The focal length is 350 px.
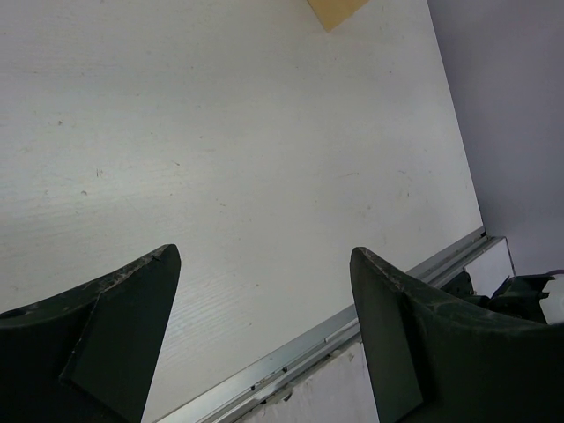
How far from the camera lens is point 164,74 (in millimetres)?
315

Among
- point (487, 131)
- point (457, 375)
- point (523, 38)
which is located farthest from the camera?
point (487, 131)

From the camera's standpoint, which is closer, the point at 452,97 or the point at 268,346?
the point at 268,346

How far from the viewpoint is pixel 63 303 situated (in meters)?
0.083

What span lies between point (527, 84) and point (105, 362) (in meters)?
0.773

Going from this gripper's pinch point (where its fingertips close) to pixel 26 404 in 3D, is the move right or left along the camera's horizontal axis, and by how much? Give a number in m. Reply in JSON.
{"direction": "left", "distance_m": 0.042}

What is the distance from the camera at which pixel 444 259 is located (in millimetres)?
579

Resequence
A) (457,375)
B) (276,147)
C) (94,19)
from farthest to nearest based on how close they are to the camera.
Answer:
(276,147), (94,19), (457,375)

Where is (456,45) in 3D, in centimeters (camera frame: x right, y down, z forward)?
(35.9, -33.5, 67.7)

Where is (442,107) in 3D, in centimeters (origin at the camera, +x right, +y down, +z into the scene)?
(30.8, -19.6, 63.1)

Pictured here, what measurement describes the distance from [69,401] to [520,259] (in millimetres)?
829

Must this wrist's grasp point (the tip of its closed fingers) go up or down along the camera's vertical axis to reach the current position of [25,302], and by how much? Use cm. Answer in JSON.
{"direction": "down", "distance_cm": 4.3}

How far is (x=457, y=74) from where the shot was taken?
0.687m

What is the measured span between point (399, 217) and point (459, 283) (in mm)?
185

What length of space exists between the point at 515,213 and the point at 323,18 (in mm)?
537

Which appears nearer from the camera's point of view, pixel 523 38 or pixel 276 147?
pixel 276 147

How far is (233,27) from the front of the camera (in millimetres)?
369

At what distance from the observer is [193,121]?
0.327 meters

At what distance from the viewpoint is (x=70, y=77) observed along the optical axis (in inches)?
10.54

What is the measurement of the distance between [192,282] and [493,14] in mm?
711

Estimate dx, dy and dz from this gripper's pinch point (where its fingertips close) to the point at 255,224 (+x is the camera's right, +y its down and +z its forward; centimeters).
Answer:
(-1.5, -0.7, 20.4)

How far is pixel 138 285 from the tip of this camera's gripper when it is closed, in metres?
0.056

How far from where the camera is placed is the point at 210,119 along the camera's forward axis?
1.109 feet

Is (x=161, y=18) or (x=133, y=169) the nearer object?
(x=133, y=169)

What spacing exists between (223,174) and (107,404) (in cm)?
26.5

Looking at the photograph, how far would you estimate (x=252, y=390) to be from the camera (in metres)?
0.337

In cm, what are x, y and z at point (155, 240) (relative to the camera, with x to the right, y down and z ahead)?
(-10.1, 2.1, 29.1)
